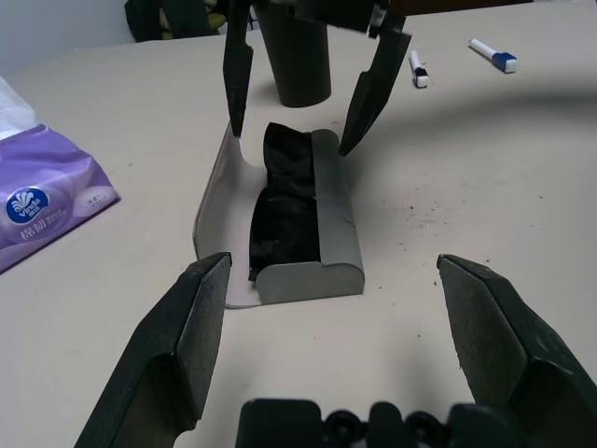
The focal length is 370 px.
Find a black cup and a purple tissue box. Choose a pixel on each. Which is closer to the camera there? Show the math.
Black cup: at (296, 57), depth ≈ 36.5 cm
Purple tissue box: at (41, 202), depth ≈ 26.3 cm
Compare the depths: 26.3 < 36.5
Closer: purple tissue box
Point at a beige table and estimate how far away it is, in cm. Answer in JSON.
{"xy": [485, 178], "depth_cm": 25.0}
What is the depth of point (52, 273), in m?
0.255
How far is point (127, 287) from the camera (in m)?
0.232
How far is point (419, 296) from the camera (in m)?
0.187
